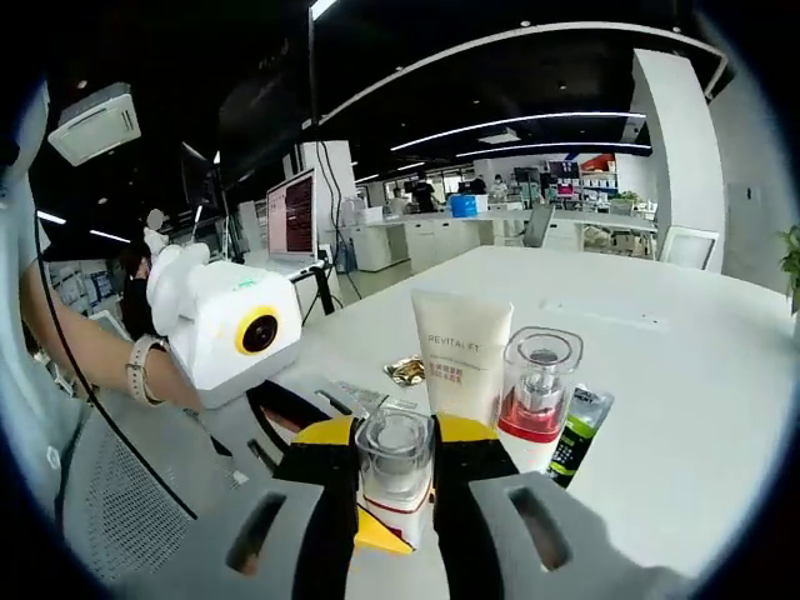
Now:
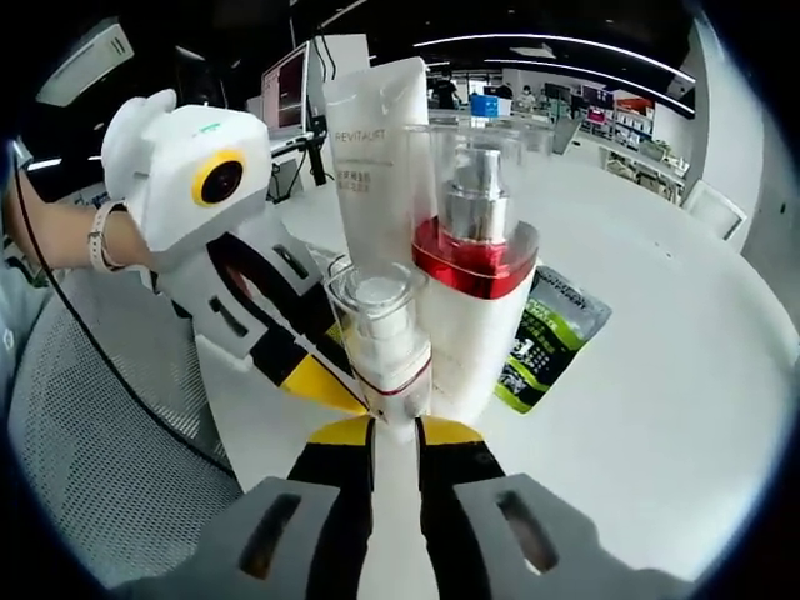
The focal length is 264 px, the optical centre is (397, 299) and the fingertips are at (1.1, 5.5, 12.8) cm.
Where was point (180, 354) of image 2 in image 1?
[221, 486]
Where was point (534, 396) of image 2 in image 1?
[565, 481]
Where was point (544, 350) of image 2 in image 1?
[566, 445]
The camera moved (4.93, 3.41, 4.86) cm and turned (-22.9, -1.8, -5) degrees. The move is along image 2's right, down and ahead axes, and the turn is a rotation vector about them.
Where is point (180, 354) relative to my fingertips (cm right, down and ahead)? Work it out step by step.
Same point in image 1: (221, 486)
Lens distortion: too large to triangulate
Estimated depth ≈ 21.5 cm
Right of the camera ≈ -24.0 cm
Down from the camera ≈ 6.1 cm
Offset = (right, down, depth) - fingertips = (-24.0, 6.1, 21.5) - (1.1, 5.5, 12.8) = (-25.1, 0.6, 8.7) cm
Between the fingers? no
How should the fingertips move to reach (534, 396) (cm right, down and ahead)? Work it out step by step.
Same point in image 1: (565, 481)
Lens distortion: too large to triangulate
Estimated depth ≈ 16.1 cm
Right of the camera ≈ 9.8 cm
Down from the camera ≈ 6.9 cm
Offset = (right, down, depth) - fingertips = (9.8, 6.9, 16.1) - (1.1, 5.5, 12.8) = (8.7, 1.4, 3.3) cm
Between the fingers? no
